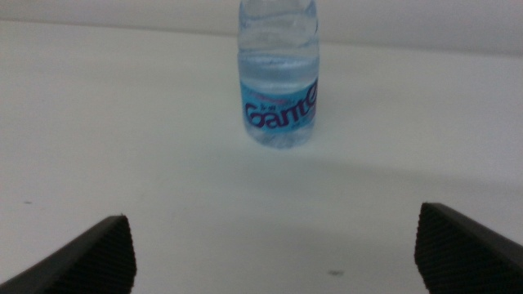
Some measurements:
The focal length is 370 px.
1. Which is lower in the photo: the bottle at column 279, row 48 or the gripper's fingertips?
The gripper's fingertips are lower in the photo.
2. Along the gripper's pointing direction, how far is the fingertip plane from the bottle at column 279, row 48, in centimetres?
Around 17.8 cm forward.
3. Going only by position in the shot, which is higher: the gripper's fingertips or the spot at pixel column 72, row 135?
In the shot, the spot at pixel column 72, row 135 appears higher than the gripper's fingertips.
